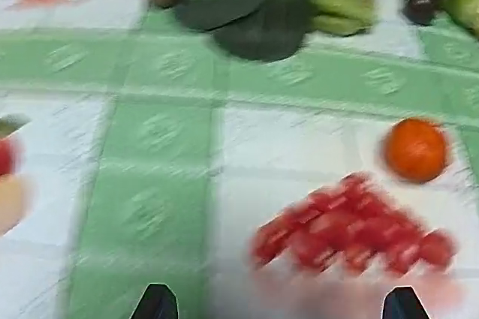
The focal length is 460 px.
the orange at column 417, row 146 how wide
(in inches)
1.4 inches
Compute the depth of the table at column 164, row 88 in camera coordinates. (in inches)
9.6 inches
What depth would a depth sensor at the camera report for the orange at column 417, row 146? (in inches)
8.3 inches
